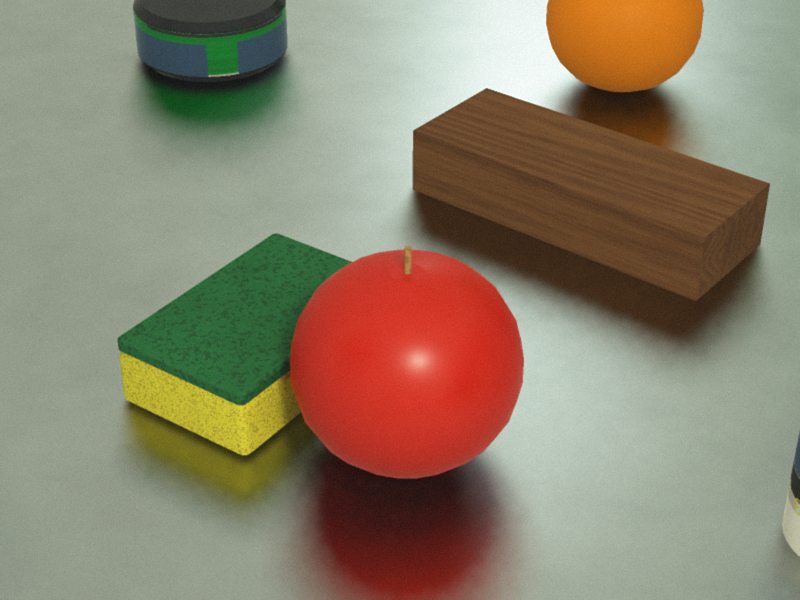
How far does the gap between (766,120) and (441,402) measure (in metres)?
0.36

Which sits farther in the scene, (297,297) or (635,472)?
(297,297)

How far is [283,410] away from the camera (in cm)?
56.8

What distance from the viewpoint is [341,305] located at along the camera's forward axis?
516mm

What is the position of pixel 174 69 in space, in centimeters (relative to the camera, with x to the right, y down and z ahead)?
(-12.3, -12.6, 82.2)

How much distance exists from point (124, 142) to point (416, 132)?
0.16 meters

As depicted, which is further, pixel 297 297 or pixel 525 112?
pixel 525 112

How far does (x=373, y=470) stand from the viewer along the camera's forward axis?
528 millimetres

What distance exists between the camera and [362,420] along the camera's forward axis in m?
0.51

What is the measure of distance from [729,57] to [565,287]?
0.27m

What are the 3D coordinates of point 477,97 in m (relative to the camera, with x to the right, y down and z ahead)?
(0.038, -0.100, 0.740)

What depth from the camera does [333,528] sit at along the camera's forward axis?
1.729 feet

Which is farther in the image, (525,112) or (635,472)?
(525,112)

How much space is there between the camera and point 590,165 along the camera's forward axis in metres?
0.68

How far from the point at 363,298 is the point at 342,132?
0.912 feet

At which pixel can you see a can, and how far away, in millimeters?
(210, 37), 808 millimeters

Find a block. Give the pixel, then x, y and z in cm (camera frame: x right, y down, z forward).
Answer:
(591,190), at (8.4, -4.8, 66.3)

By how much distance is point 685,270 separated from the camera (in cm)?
64.4

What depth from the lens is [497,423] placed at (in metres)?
0.52
